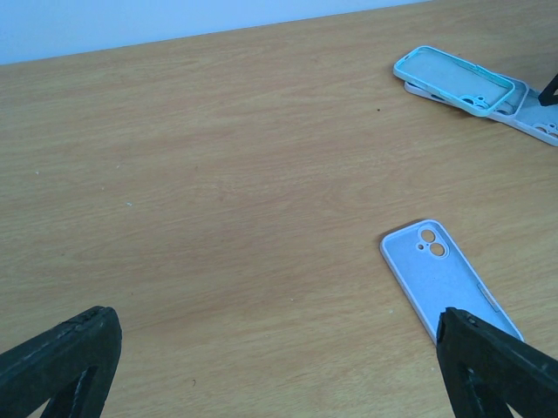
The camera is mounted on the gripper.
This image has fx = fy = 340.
The distance from the gripper fingertips to the case at pixel (437, 280) is what? 31.1 centimetres
